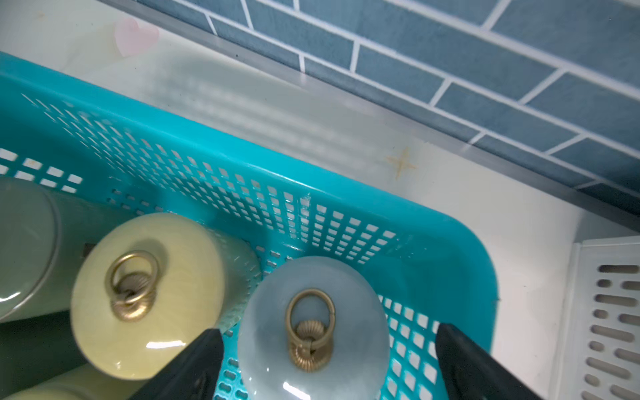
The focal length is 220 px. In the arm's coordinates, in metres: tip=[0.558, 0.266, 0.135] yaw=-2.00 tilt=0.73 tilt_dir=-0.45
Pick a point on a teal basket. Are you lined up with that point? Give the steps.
Teal basket: at (87, 142)
Where the gripper would land if lowered straight down: (331, 327)
Offset right in the image ~ -0.181 m
Offset up in the image ~ 0.110 m
Image right, in the arm's axes = (cos(yaw), sin(yaw)) = (cos(-2.00), sin(-2.00)) = (-0.416, -0.909)
Image up, in the arm's axes = (-sin(yaw), cos(yaw)) = (0.909, -0.416)
Move = offset right * image right + offset up * image up = -0.181 * (-0.416, -0.909) + 0.110 * (0.909, -0.416) = (0.175, 0.119) m
New position = tip + move = (0.558, 0.266) + (0.175, 0.119) = (0.733, 0.385) m
Distance to move = sqrt(0.175**2 + 0.119**2) = 0.212 m
Lined up (within 0.02 m)? 0.212 >= 0.02, so no
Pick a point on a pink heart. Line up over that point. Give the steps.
Pink heart: at (136, 38)
Where the gripper would land if lowered straight down: (331, 327)
Offset right in the image ~ -0.236 m
Offset up in the image ~ 0.283 m
Image right, in the arm's axes = (cos(yaw), sin(yaw)) = (cos(-2.00), sin(-2.00)) = (-0.416, -0.909)
Image up, in the arm's axes = (-sin(yaw), cos(yaw)) = (0.909, -0.416)
Move = offset right * image right + offset up * image up = -0.236 * (-0.416, -0.909) + 0.283 * (0.909, -0.416) = (0.355, 0.097) m
New position = tip + move = (0.558, 0.266) + (0.355, 0.097) = (0.913, 0.363) m
Distance to move = sqrt(0.355**2 + 0.097**2) = 0.368 m
Lined up to begin with (within 0.02 m)? 0.368 >= 0.02, so no
